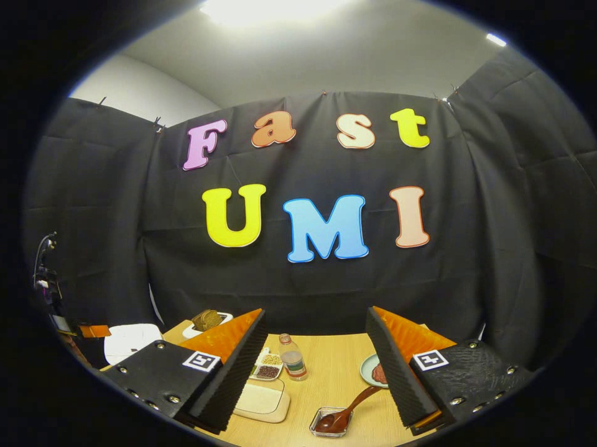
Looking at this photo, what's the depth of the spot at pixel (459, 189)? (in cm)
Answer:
approx. 67.5 centimeters
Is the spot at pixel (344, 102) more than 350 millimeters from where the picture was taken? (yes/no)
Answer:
yes
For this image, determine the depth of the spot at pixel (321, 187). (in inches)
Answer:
approx. 33.2 inches
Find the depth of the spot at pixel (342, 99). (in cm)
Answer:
approx. 87.1 centimeters
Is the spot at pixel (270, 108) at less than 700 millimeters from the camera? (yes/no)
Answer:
no
